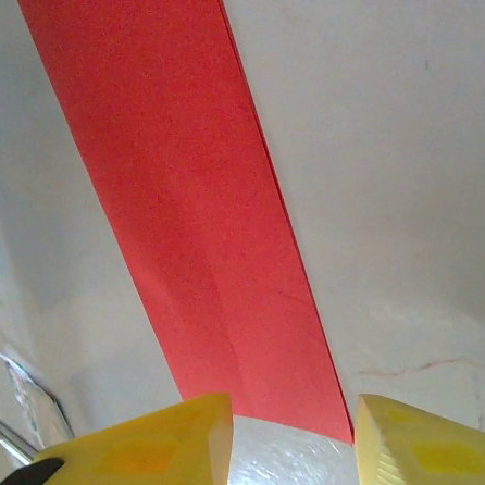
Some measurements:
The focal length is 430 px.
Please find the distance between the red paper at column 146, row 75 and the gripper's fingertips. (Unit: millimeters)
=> 116 millimeters
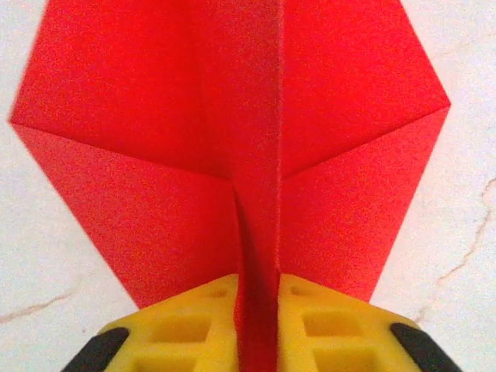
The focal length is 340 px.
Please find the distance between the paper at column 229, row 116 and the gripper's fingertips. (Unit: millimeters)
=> 51 millimeters
